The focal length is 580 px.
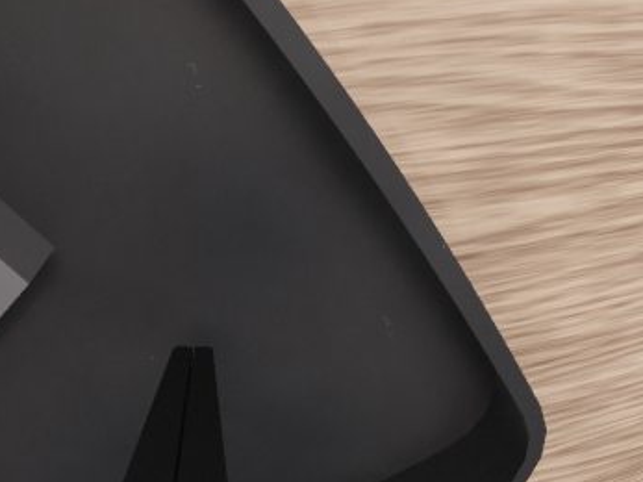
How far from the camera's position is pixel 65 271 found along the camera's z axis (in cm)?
15.3

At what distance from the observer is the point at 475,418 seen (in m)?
0.190

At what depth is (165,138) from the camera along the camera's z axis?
14.0cm

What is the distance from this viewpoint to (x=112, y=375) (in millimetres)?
170

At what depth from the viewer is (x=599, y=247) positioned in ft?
0.556

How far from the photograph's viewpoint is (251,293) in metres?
0.161
